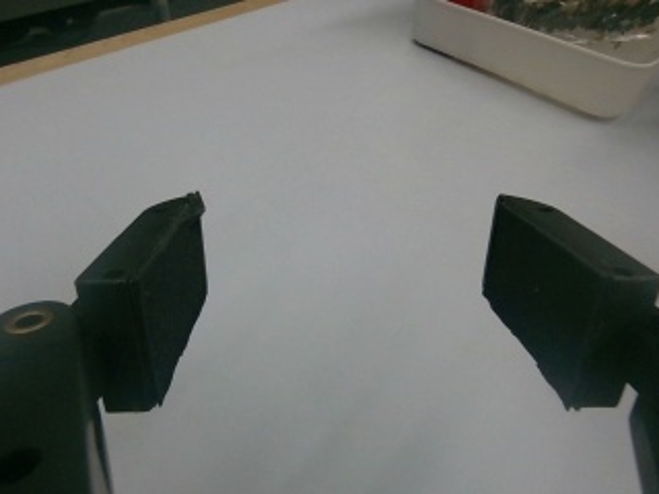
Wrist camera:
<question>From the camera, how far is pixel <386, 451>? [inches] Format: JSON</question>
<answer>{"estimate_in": 7.0}</answer>
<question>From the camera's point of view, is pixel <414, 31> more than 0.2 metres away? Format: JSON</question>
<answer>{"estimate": true}</answer>
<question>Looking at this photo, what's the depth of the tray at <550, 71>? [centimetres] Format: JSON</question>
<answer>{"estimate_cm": 37.5}</answer>
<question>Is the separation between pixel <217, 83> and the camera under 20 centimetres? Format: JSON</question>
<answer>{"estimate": false}</answer>
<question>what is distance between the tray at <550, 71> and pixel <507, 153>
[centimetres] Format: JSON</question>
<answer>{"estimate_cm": 10.3}</answer>
